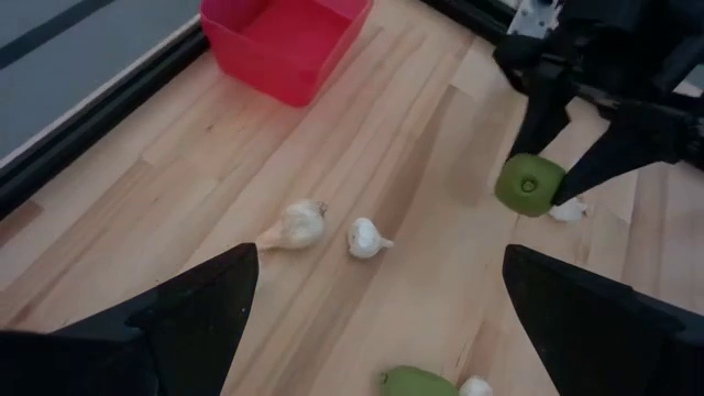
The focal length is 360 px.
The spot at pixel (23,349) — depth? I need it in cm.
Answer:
~3.9 centimeters
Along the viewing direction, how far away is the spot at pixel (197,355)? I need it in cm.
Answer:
~7.3 centimeters
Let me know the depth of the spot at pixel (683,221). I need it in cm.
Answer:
~45.3 centimeters
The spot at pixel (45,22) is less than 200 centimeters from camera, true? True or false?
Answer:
true
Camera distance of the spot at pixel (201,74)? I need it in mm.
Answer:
~372 millimeters
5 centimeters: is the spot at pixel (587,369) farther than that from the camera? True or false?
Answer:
true
